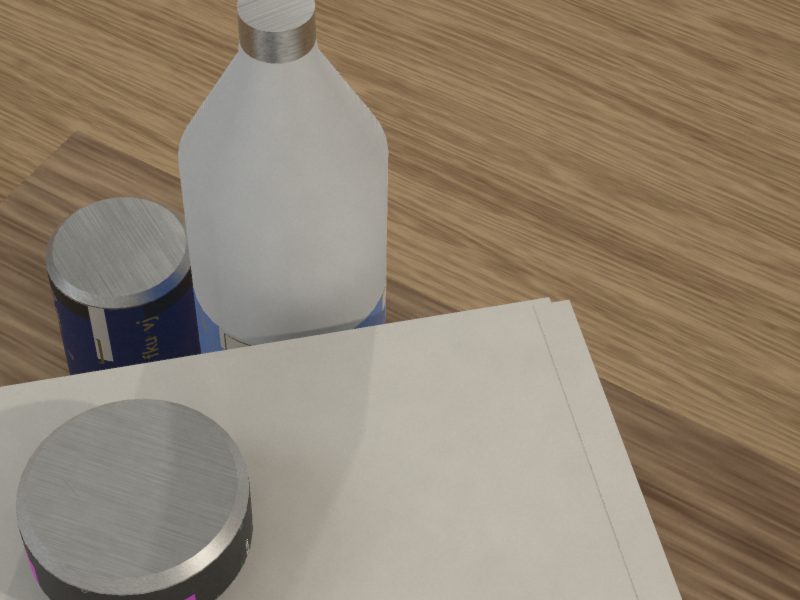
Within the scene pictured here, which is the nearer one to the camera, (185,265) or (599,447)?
(599,447)

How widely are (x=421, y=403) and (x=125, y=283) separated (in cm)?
20.1

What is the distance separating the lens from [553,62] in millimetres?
1983

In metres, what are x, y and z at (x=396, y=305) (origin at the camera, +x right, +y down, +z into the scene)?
(-0.002, 0.003, 0.947)

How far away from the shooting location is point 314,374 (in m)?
0.686

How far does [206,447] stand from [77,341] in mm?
239

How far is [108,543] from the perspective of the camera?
0.592 meters

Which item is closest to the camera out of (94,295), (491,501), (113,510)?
(113,510)

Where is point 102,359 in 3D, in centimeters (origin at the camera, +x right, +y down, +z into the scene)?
(-15.0, 3.0, 83.9)

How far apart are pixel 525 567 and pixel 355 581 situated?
0.211 ft

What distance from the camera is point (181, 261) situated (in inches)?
32.29

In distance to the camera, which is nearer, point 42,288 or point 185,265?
point 185,265

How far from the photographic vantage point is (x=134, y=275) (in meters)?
0.814

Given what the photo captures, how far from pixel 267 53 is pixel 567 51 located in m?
1.397

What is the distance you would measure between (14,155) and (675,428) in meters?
1.156

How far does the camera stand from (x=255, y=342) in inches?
28.71

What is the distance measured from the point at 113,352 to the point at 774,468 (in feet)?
1.149

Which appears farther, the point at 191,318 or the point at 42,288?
the point at 42,288

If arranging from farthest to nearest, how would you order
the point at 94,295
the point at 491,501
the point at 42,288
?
the point at 42,288 → the point at 94,295 → the point at 491,501

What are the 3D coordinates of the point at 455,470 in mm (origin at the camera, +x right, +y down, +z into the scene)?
(22, 67, 656)

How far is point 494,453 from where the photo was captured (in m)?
0.662

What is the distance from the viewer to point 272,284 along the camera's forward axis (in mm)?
697

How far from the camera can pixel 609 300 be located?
1.747 metres
